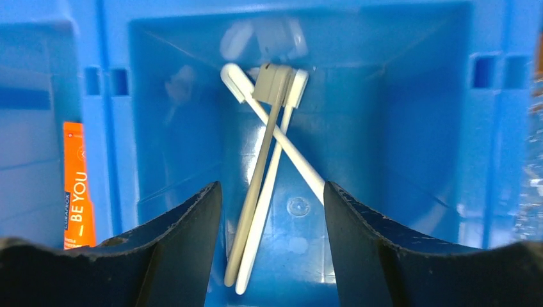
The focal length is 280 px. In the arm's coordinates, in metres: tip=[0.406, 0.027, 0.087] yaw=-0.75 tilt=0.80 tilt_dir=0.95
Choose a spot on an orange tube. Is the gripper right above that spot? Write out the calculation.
Orange tube: pixel (77, 191)
Where the gripper would land: (284, 169)
Error right in the image ~ -0.168 m
Error up in the image ~ -0.018 m
Image right, in the arm's axes = (cos(yaw), sin(yaw)) = (cos(-0.75), sin(-0.75)) = (0.732, -0.682)
Image up, in the arm's axes = (-sin(yaw), cos(yaw)) = (0.682, 0.732)
Move = error right * image right + error up * image up = -0.168 * (0.732, -0.682) + (-0.018) * (0.682, 0.732) = (-0.135, 0.101) m
Target = tip + move = (0.406, 0.027) + (-0.135, 0.101) = (0.271, 0.128) m
Distance to move = sqrt((-0.135)**2 + 0.101**2) = 0.169 m
Lined up (within 0.02 m)? 0.169 >= 0.02, so no
